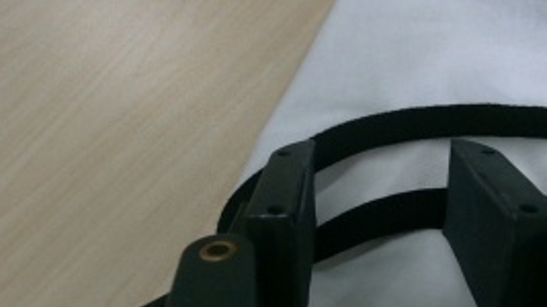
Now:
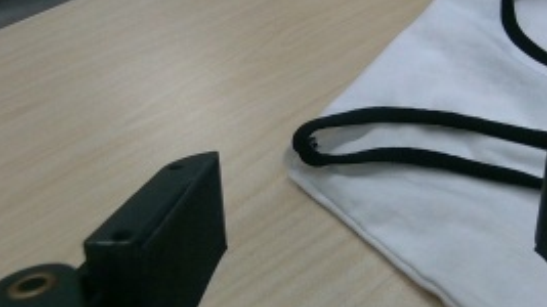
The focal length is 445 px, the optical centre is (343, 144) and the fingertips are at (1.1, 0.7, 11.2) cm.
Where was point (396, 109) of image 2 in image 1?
[388, 117]
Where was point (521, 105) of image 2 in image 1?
out of view
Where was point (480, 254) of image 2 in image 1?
out of view
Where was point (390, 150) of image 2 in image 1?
[392, 204]
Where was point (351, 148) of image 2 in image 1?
[328, 210]
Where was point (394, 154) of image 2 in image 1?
[401, 214]
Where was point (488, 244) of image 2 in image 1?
out of view
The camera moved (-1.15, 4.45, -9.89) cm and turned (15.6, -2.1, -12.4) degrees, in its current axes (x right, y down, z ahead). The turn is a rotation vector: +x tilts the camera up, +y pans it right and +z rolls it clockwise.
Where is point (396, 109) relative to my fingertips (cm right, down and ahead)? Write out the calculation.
In image 1: (388, 117)
Lens distortion: small
Corrected for the turn = (388, 117) rotated by (-15.6, 2.1, 12.4) degrees = (397, 251)
Parallax in y = 251 - 109 = 142 px
Pixels from centre = 251 - 144 = 107 px
Depth = (focal length × move down - pixels from centre × move ahead) / parallax = (445 × 4.45 - 107 × (-9.89)) / 142 = (1980.25 - (-1058.23)) / 142 = 3038.48 / 142 = 21.4 cm
Right of the camera = (x - centre x) × depth / focal length = (396 - 343) × 21.4 / 445 = 2.5 cm
Down from the camera = (y - centre y) × depth / focal length = (109 - 144) × 21.4 / 445 = -1.7 cm
Offset = (right, down, depth) - fingertips = (2.5, -1.7, 21.4) - (1.1, 0.7, 11.2) = (1.4, -2.4, 10.2) cm
Would closing now pinch that exact spot? no
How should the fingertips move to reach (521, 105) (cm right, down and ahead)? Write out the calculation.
In image 1: out of view, so can't triangulate
Depth ≈ 20.9 cm
Right of the camera = (x - centre x) × depth / focal length = (521 - 343) × 20.9 / 445 = 8.4 cm
Down from the camera = (y - centre y) × depth / focal length = (105 - 144) × 20.9 / 445 = -1.8 cm
Offset = (right, down, depth) - fingertips = (8.4, -1.8, 20.9) - (1.1, 0.7, 11.2) = (7.3, -2.5, 9.7) cm
Would closing now pinch that exact spot? no
